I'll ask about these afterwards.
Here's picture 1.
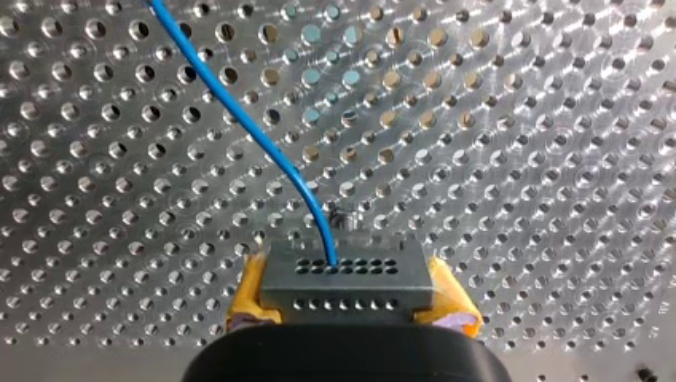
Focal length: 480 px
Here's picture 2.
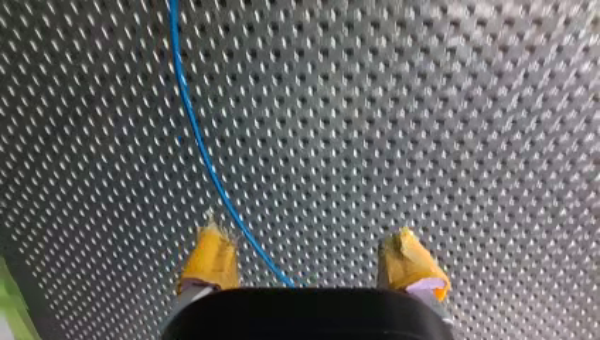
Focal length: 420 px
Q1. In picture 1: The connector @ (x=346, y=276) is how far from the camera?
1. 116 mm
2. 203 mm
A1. 1

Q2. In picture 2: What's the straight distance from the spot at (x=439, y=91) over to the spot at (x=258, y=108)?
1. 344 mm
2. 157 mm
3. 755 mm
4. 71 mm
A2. 2

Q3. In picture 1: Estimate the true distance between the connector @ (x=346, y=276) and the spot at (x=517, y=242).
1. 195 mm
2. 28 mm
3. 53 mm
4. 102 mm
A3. 1

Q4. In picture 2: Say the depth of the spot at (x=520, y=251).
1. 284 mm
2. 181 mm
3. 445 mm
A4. 3

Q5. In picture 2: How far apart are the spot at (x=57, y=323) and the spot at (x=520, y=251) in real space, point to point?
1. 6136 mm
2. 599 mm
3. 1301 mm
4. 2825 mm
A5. 2

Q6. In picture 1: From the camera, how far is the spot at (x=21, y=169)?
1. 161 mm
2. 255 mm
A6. 2

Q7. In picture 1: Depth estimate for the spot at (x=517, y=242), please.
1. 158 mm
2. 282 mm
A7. 2

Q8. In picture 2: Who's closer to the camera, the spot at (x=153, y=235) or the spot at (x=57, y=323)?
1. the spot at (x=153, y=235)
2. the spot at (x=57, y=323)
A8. 1

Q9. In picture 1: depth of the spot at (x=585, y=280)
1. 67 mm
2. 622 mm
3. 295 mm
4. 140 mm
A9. 3

